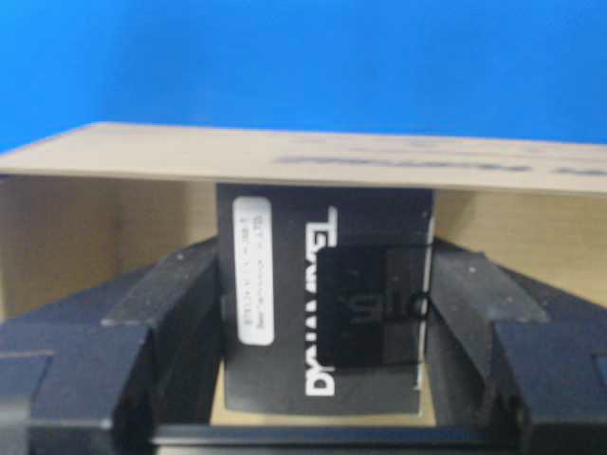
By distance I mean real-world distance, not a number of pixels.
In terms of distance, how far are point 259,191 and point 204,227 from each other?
0.072 meters

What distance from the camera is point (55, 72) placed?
0.180 meters

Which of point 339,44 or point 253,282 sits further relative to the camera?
point 339,44

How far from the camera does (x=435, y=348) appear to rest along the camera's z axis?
13.5 centimetres

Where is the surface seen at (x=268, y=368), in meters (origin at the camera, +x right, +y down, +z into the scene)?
(-0.007, 0.029, 0.134)

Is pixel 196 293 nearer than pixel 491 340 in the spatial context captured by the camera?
No

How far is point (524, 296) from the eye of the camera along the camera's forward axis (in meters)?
0.106

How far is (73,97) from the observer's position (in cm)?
18.2

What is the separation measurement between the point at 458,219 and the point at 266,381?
85 millimetres

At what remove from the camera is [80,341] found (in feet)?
0.293

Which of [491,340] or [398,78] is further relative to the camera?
[398,78]

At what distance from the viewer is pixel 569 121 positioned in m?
0.177

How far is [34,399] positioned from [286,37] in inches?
4.93

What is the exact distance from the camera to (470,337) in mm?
111

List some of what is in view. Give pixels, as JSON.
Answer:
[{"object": "brown wall", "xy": [284, 156]}]

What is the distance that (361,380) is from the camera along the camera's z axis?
0.133 meters

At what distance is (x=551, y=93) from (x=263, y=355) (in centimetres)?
11.1

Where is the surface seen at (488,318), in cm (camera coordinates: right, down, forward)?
(3.1, 1.3, 10.0)
